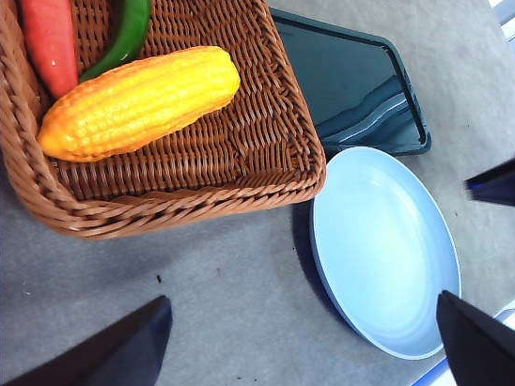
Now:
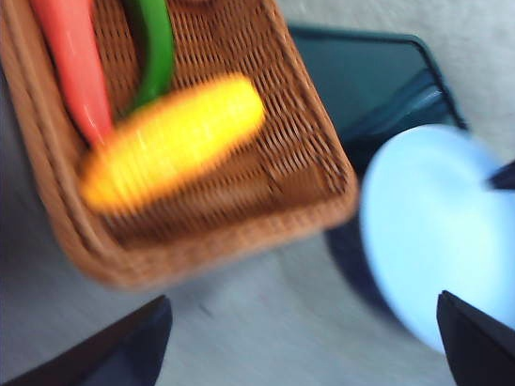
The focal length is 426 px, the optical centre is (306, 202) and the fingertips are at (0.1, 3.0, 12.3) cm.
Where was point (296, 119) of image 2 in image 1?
[270, 97]
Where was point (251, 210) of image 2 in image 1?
[216, 183]
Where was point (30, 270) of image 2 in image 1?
out of view
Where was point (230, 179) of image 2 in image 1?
[197, 151]
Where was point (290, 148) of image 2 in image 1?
[262, 126]
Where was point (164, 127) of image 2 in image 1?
[134, 81]
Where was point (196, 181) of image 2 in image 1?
[162, 147]
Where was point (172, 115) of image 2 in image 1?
[143, 71]
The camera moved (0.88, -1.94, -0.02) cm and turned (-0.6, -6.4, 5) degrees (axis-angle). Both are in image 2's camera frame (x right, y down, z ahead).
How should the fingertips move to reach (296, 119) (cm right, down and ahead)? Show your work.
Match in image 1: (270, 97)
Lens distortion: small
Corrected for the turn = (270, 97) rotated by (0.6, 6.4, -5) degrees = (308, 94)
Parallax in y = 94 - 119 = -25 px
Pixels from centre = 94 - 202 = -108 px
Depth = (focal length * move down - pixels from centre * move ahead) / parallax = (426 * (-1.94) - (-108) * (-0.02)) / (-25) = (-826.44 - 2.16) / (-25) = -828.6 / (-25) = 33.1 cm
Right of the camera = (x - centre x) * depth / focal length = (296 - 306) * 33.1 / 426 = -0.8 cm
Down from the camera = (y - centre y) * depth / focal length = (119 - 202) * 33.1 / 426 = -6.4 cm
Offset = (right, down, depth) - fingertips = (-0.8, -6.4, 33.1) - (0.1, 3.0, 12.3) = (-0.9, -9.4, 20.8) cm
Between the fingers? no
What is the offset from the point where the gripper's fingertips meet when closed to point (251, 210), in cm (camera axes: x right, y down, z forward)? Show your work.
Match in image 1: (216, 183)
Lens distortion: small
Corrected for the turn = (216, 183) rotated by (0.6, 6.4, -5) degrees = (263, 185)
Parallax in y = 185 - 210 = -25 px
Pixels from centre = 185 - 202 = -17 px
Depth = (focal length * move down - pixels from centre * move ahead) / parallax = (426 * (-1.94) - (-17) * (-0.02)) / (-25) = (-826.44 - 0.34) / (-25) = -826.78 / (-25) = 33.1 cm
Right of the camera = (x - centre x) * depth / focal length = (251 - 306) * 33.1 / 426 = -4.3 cm
Down from the camera = (y - centre y) * depth / focal length = (210 - 202) * 33.1 / 426 = 0.6 cm
Offset = (right, down, depth) - fingertips = (-4.3, 0.6, 33.1) - (0.1, 3.0, 12.3) = (-4.4, -2.4, 20.8) cm
Between the fingers? no
